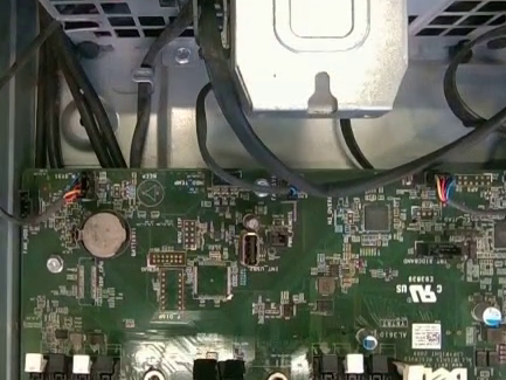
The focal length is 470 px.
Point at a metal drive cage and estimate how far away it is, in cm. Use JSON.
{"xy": [319, 8], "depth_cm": 12.9}
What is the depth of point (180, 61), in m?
0.224
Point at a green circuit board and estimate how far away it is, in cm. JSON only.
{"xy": [208, 266], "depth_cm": 21.1}
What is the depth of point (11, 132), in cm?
20.7
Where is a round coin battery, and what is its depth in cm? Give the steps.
Pixel: (104, 233)
Edges: (87, 251), (122, 216)
Span in the image = sqrt((122 - 87)^2 + (251 - 216)^2) = 49 px
Real span ≈ 2.2 cm
Depth = focal length * real span / span in the image = 470 * 2.2 / 49 = 21.1 cm
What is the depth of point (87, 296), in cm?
21.2
